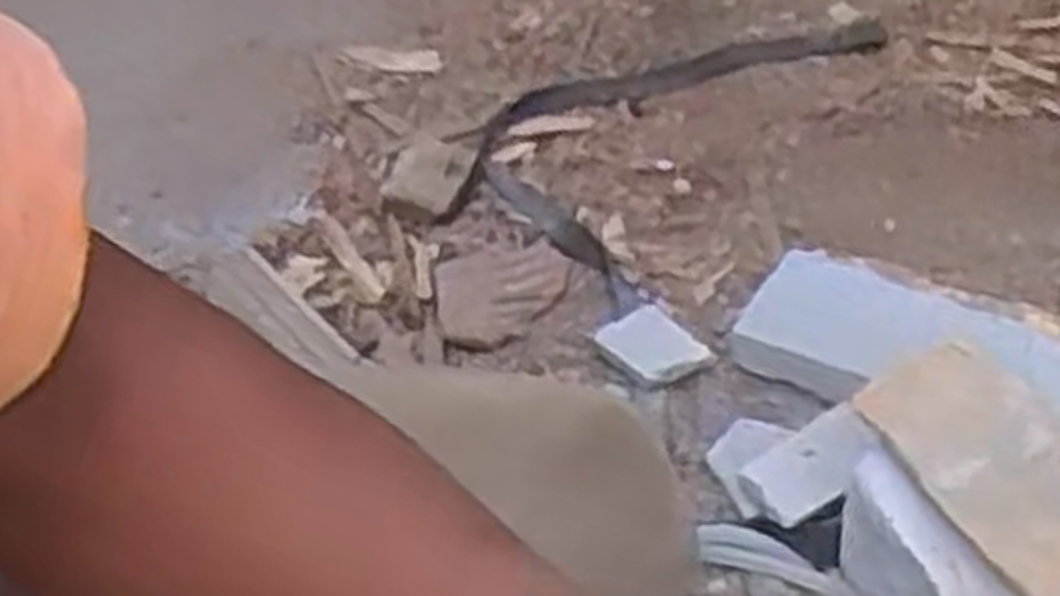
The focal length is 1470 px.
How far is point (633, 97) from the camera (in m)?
0.971
